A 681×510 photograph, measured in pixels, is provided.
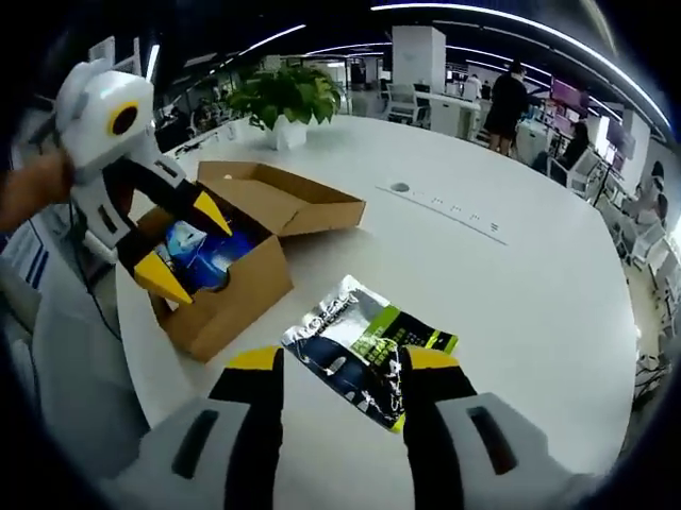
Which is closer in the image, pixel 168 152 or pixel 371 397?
pixel 371 397

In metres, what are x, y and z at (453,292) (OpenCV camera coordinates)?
(0.146, 0.054, 0.262)

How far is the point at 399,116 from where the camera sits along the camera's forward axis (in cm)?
279.7

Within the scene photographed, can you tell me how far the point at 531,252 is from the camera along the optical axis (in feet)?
0.980

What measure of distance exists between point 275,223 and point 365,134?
68.1 centimetres

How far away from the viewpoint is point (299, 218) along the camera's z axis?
226 millimetres

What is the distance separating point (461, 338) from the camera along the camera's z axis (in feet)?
0.708

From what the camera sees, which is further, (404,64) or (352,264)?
(404,64)

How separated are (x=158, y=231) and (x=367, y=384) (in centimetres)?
44.0

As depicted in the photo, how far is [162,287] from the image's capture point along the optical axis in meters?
0.113

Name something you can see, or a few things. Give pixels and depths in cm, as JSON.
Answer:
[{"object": "brown cardboard shoe box", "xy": [238, 278], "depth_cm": 20.4}]

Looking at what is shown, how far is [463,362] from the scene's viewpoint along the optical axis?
195 mm

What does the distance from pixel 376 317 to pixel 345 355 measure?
5.7cm

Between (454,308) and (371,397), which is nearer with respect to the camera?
(371,397)

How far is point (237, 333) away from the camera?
0.762ft

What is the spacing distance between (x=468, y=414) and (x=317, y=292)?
244mm

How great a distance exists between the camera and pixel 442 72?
371.5cm

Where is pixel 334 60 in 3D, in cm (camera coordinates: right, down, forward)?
(-18.2, -533.6, 454.5)
